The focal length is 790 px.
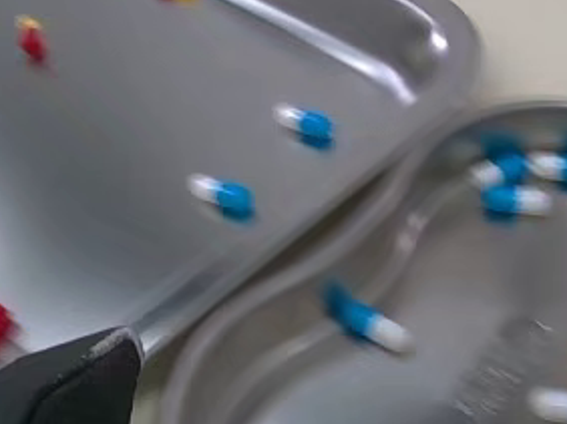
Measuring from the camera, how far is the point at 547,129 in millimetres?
245

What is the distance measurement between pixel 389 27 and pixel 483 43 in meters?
0.04

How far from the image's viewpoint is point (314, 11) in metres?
0.32

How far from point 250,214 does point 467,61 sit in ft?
0.28

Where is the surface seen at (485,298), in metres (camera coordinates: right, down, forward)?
(0.057, 0.024, 0.215)

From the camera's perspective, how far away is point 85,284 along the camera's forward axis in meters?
0.24

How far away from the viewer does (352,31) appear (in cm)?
30.6

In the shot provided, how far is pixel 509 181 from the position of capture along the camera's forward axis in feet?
0.79

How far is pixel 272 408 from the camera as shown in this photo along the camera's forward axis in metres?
0.20

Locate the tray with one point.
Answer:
(93, 85)

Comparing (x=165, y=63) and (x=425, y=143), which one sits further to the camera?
(x=165, y=63)

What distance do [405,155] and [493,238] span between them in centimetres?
3.6

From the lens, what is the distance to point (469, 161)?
24.1 cm

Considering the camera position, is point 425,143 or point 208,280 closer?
point 208,280

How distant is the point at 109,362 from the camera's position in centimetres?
8.7

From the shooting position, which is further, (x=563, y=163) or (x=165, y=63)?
(x=165, y=63)

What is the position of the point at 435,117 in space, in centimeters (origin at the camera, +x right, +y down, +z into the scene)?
(4.7, -2.9, 24.2)

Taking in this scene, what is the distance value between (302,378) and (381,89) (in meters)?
0.12
